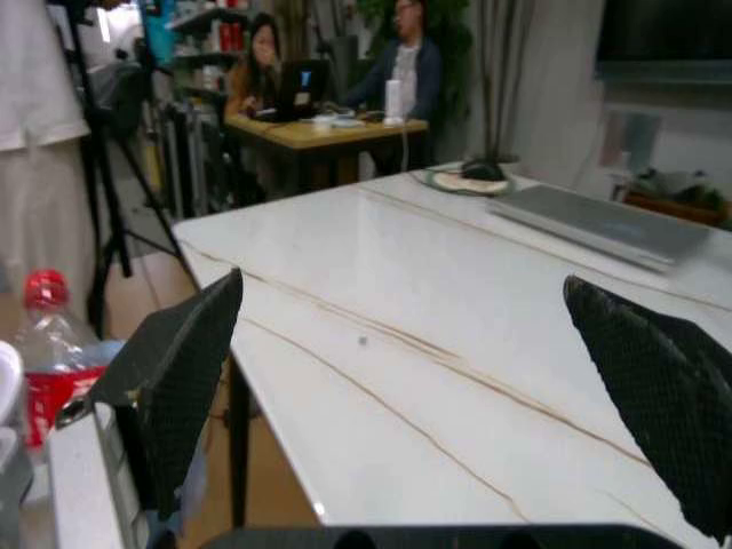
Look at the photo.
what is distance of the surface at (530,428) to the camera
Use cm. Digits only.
30.7
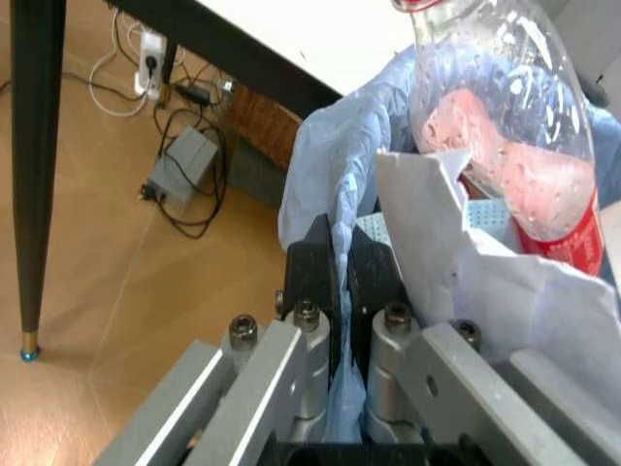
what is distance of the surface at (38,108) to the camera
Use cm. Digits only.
38.3
